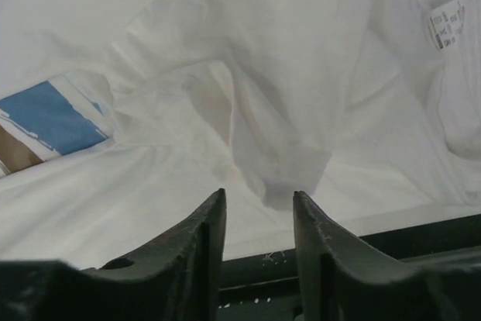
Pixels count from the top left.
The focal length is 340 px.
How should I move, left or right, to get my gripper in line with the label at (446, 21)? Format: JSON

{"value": "right"}

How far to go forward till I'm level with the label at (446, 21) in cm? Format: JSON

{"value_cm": 9.5}

